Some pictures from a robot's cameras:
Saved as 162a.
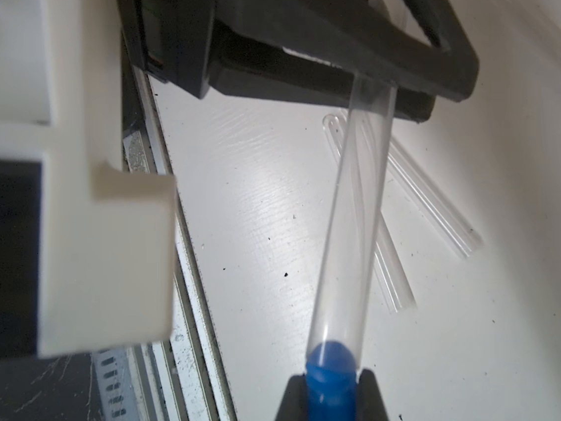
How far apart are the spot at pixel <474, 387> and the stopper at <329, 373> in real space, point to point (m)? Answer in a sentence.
From the spot at pixel <474, 387> to the stopper at <329, 373> it is 0.191 metres.
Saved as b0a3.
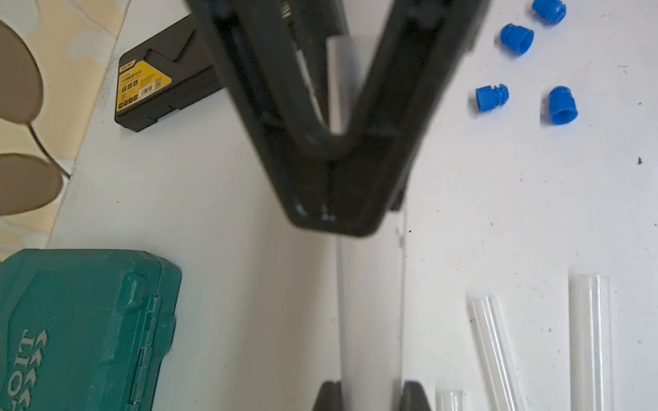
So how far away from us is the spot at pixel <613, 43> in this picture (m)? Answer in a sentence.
The camera's distance to the spot at pixel <613, 43> comes out to 0.219 metres.
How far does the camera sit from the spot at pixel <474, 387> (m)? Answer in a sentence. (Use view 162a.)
The range from the camera to the spot at pixel <474, 387> is 0.215 metres.
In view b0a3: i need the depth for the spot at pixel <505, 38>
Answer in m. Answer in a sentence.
From where the picture was taken, the spot at pixel <505, 38> is about 0.247 metres away.
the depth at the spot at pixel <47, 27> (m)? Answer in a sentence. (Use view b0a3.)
Measured from the camera, the spot at pixel <47, 27> is 0.481 metres away.
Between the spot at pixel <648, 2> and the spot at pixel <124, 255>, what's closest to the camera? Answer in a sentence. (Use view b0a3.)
When the spot at pixel <648, 2> and the spot at pixel <124, 255> are compared by distance to the camera, the closer is the spot at pixel <648, 2>.
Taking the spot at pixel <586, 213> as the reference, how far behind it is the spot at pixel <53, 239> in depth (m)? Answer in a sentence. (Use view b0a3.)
With the spot at pixel <586, 213> set to zero depth, the spot at pixel <53, 239> sits at 0.255 metres.
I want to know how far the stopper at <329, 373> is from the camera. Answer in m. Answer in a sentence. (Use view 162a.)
The range from the camera to the stopper at <329, 373> is 0.085 metres.
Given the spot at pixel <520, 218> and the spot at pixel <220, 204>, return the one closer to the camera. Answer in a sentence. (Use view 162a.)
When the spot at pixel <520, 218> and the spot at pixel <220, 204> are compared by distance to the camera, the closer is the spot at pixel <520, 218>.
